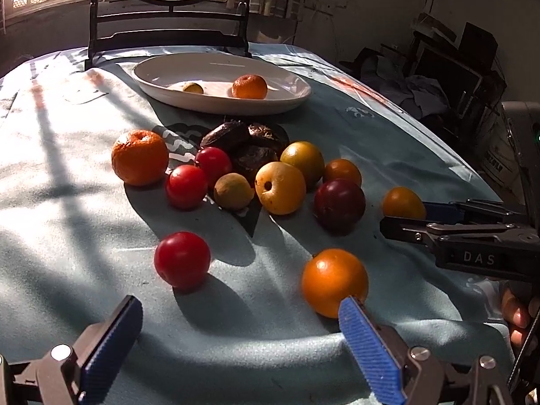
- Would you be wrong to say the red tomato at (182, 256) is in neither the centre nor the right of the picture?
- No.
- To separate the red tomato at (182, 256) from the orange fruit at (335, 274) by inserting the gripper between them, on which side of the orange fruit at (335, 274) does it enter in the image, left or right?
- Left.
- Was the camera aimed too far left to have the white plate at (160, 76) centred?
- No.
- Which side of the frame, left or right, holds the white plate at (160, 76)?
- Left.
